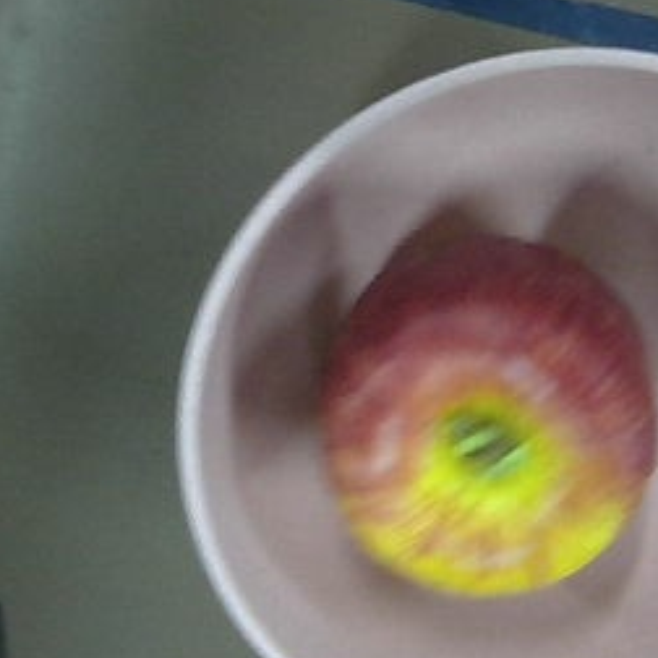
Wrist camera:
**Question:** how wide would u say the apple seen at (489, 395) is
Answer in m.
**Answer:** Something like 0.069 meters.

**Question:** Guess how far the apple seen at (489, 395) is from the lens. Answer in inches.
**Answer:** 9.6 inches, roughly.

